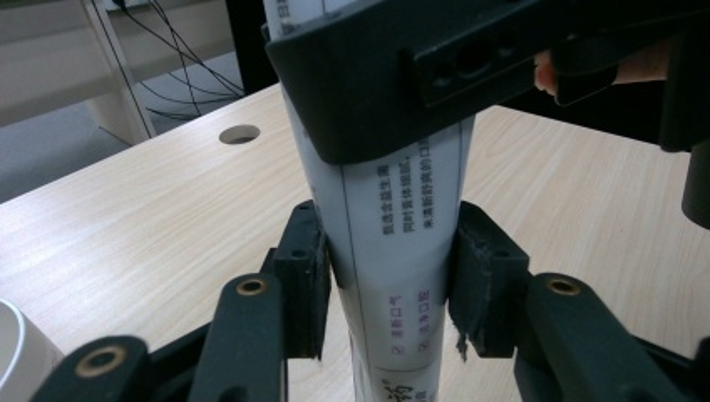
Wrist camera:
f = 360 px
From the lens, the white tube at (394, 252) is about 8 cm away.
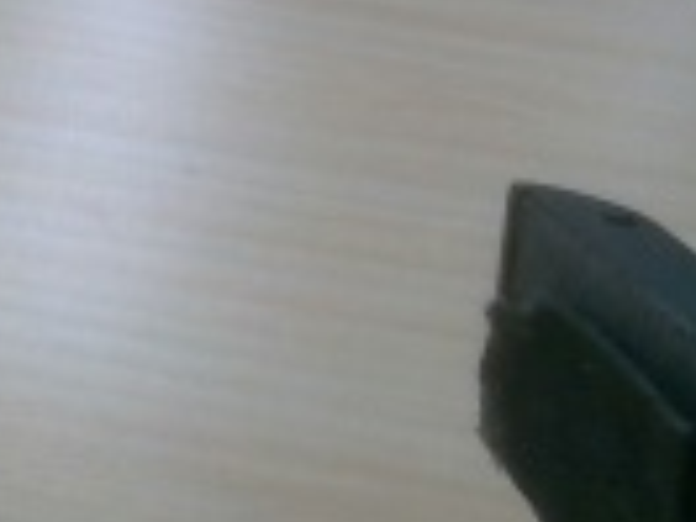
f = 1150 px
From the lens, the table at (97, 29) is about 29 cm away.
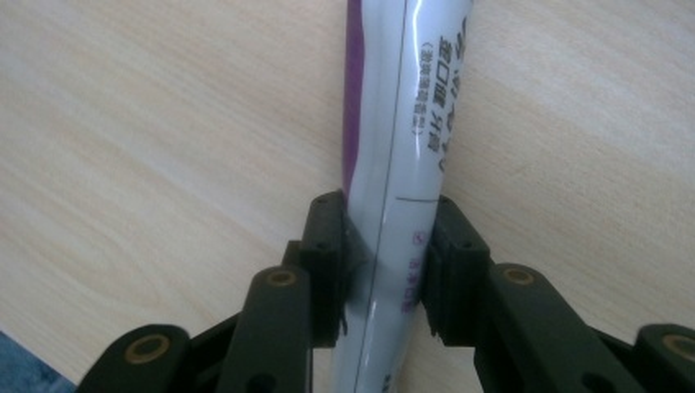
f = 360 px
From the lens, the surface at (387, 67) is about 7 cm away.
